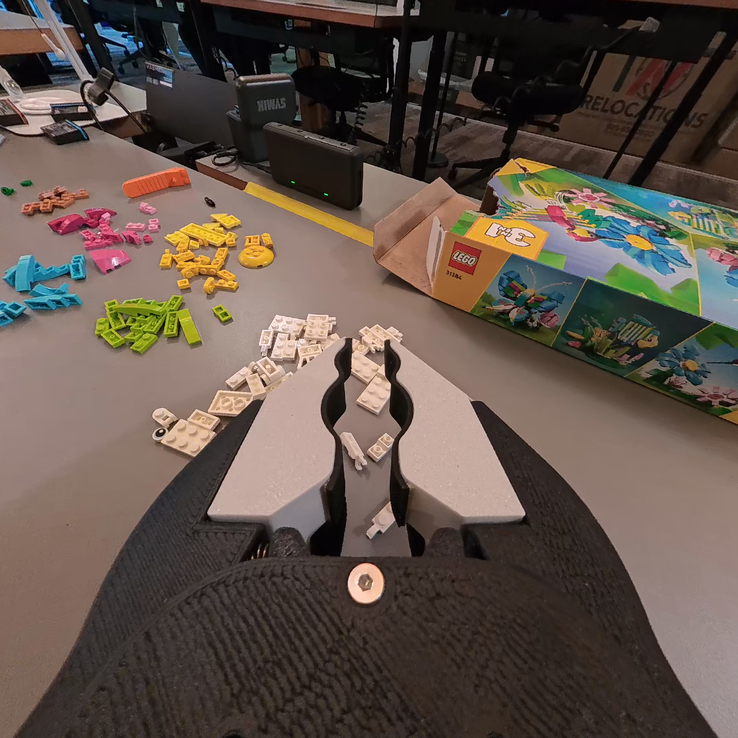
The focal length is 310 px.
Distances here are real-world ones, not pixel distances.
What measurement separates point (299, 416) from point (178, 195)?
0.399 m

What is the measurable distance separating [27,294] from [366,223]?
0.302 metres

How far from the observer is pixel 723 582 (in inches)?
5.74

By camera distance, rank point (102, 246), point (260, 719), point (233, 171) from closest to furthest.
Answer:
point (260, 719)
point (102, 246)
point (233, 171)

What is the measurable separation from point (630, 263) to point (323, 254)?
239 millimetres

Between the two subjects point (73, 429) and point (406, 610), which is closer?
point (406, 610)

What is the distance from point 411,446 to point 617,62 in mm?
3832

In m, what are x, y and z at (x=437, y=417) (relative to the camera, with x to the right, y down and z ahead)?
(0.020, 0.014, 0.089)

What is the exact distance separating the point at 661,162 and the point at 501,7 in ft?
8.379

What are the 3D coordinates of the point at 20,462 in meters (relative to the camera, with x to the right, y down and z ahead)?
(-0.184, 0.050, 0.164)

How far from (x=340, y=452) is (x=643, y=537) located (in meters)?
0.177

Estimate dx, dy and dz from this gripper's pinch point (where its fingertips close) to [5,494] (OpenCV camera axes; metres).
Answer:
(-0.181, 0.076, 0.001)

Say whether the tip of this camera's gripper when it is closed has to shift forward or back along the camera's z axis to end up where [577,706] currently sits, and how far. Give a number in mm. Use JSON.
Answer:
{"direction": "back", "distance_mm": 115}

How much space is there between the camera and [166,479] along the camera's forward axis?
0.534 ft

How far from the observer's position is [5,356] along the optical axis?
20.6cm

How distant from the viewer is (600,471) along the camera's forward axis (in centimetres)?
17.7

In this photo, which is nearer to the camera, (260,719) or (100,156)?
(260,719)

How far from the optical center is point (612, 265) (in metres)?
0.199

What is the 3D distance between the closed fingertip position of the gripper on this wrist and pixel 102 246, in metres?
0.300

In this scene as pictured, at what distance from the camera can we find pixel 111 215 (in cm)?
32.2

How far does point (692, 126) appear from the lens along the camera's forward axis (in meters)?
2.439

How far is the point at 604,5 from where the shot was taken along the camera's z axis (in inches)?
37.05

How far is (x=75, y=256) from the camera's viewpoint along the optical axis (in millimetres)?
269

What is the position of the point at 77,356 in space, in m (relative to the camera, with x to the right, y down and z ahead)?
(-0.197, -0.009, 0.209)

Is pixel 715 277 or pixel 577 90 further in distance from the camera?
pixel 577 90

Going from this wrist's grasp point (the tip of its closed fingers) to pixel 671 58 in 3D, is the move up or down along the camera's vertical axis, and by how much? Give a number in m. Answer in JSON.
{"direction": "up", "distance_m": 0.899}

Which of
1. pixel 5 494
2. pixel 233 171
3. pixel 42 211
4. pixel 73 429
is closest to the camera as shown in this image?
pixel 5 494
